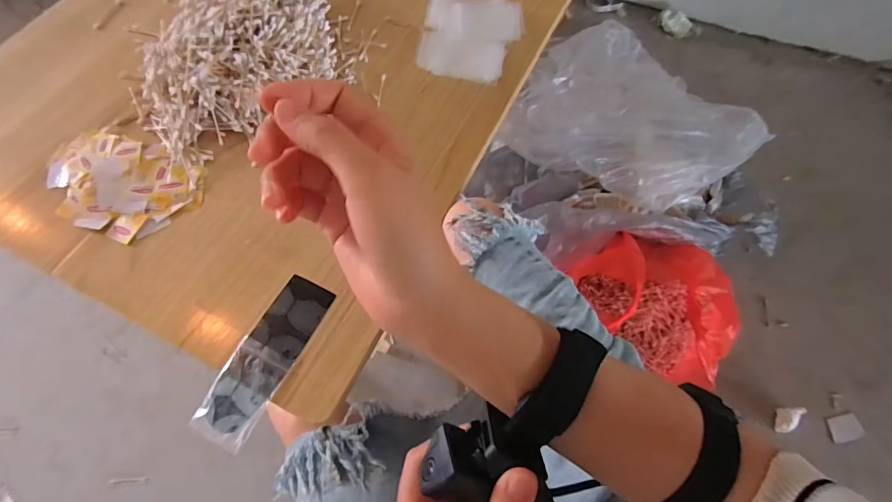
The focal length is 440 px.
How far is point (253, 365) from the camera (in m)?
0.471
